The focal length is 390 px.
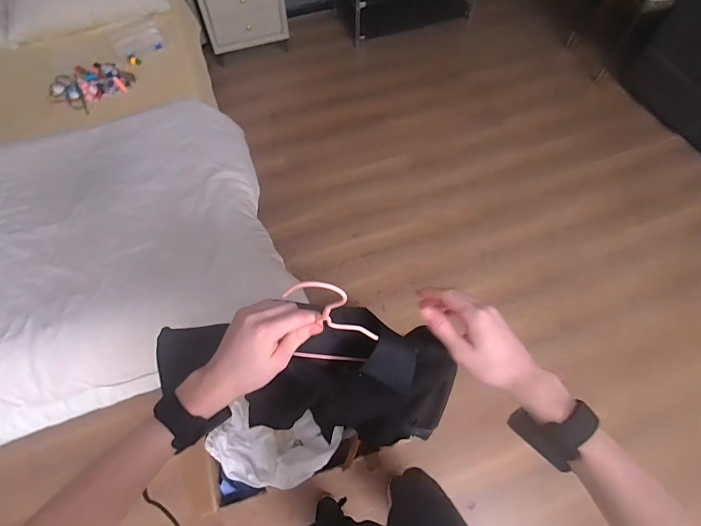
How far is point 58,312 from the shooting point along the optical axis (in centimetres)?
109.2

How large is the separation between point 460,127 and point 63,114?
2125 mm

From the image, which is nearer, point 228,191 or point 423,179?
point 228,191

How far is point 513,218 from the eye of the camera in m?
2.085

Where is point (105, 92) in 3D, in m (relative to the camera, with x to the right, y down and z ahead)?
(-1.089, -0.759, 1.714)

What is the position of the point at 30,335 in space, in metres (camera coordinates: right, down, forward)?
(-0.894, 0.203, 1.073)

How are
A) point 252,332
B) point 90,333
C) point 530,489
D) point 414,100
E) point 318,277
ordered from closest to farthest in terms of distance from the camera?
point 252,332, point 90,333, point 530,489, point 318,277, point 414,100

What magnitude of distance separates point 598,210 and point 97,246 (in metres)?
2.297

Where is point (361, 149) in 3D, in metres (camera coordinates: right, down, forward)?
(0.069, -0.696, 2.366)

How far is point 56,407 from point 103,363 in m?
0.243

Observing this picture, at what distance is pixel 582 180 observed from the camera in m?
2.165

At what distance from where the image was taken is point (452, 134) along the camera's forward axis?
2.449 metres

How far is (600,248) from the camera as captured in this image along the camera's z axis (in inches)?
80.91

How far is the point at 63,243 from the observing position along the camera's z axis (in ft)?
4.012

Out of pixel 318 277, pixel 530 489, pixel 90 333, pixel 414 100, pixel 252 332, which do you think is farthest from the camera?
pixel 414 100

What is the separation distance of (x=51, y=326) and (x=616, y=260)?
8.018 ft

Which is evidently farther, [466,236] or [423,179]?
[423,179]

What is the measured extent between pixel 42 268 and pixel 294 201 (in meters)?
1.032

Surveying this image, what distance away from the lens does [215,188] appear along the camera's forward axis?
1.306 meters

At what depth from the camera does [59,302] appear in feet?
3.625

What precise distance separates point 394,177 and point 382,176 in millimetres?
68

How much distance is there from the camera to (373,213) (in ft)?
6.562

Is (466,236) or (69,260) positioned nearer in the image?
(69,260)
